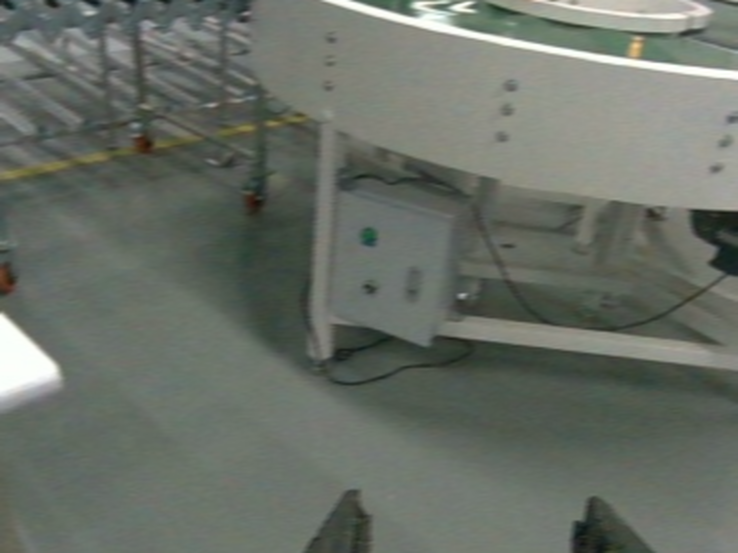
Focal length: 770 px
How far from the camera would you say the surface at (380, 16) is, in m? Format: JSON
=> {"estimate_m": 1.44}
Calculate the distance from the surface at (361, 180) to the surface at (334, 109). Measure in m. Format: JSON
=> {"estimate_m": 0.19}
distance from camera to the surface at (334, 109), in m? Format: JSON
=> {"estimate_m": 1.57}
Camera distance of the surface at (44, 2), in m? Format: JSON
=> {"estimate_m": 1.95}
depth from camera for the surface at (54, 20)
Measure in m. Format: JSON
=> {"estimate_m": 1.94}
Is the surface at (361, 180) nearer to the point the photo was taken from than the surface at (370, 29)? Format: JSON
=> {"estimate": false}
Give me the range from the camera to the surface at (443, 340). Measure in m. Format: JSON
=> {"estimate_m": 2.09}
